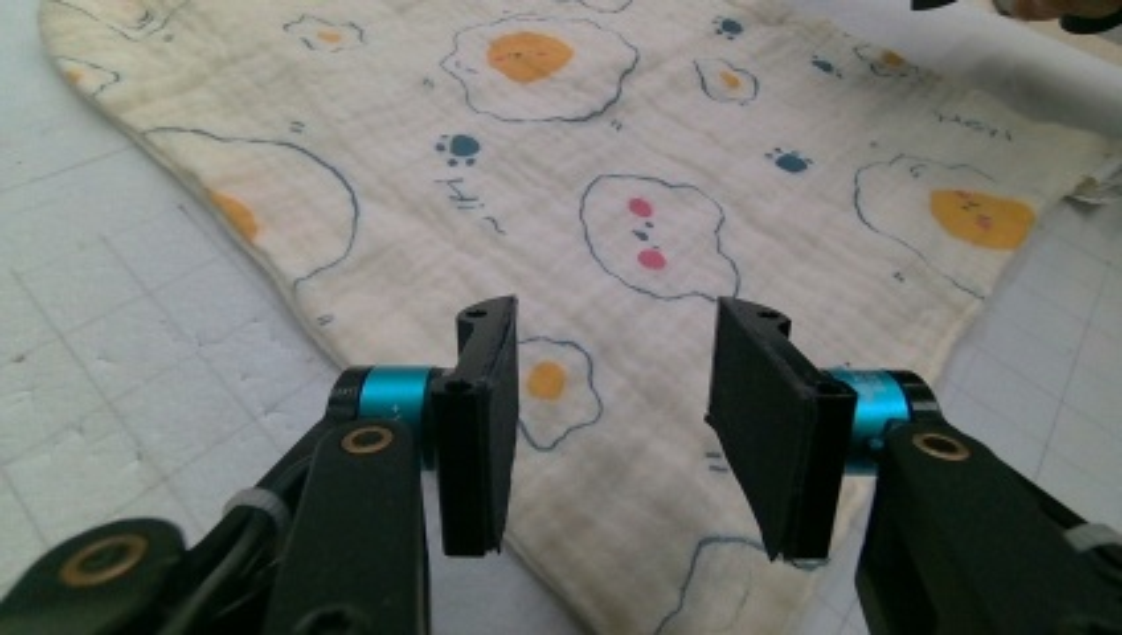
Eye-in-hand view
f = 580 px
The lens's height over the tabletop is 0.123 m.
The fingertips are 0.030 m off the tabletop.
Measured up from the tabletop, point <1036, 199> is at 0.000 m.
